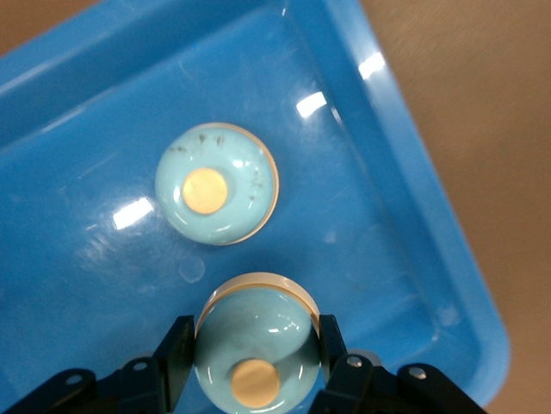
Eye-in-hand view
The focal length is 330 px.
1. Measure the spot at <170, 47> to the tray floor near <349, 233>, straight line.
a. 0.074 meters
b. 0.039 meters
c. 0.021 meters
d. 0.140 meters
d.
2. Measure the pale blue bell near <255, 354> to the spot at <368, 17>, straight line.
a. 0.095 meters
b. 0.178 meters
b.
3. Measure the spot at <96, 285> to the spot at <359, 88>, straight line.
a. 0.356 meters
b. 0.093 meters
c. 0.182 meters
c.
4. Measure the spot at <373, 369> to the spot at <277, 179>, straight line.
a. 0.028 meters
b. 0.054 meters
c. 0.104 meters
c.
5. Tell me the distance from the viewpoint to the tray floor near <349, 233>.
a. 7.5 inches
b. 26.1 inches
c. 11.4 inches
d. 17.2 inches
a.
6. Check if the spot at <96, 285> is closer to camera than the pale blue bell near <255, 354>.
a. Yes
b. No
b.
